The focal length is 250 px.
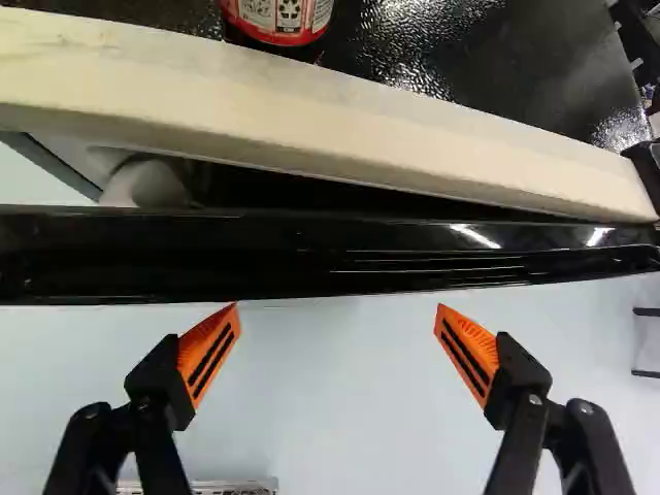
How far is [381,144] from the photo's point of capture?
0.441 ft

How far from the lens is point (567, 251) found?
188 mm

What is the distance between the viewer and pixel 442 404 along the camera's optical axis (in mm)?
964

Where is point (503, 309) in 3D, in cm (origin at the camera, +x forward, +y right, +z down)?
(113.4, 75.0, 24.1)

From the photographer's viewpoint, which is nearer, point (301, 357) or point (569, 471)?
point (569, 471)

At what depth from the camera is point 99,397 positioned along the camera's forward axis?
2.250 ft

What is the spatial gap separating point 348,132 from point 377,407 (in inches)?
38.88

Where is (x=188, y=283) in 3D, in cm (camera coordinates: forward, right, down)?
(14.5, -9.0, 1.5)

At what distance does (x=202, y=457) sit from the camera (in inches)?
28.55

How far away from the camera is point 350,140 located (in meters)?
0.130

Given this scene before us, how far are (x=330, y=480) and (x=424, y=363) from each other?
511 mm

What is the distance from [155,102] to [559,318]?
165.3 cm

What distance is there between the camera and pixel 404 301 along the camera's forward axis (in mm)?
1011

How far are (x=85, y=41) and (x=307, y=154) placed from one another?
0.393ft

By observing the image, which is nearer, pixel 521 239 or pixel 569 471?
pixel 569 471

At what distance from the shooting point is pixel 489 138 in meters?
0.156

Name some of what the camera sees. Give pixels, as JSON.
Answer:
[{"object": "fridge door", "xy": [309, 259]}, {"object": "red can", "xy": [278, 15]}]

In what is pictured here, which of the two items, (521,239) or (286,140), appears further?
(521,239)
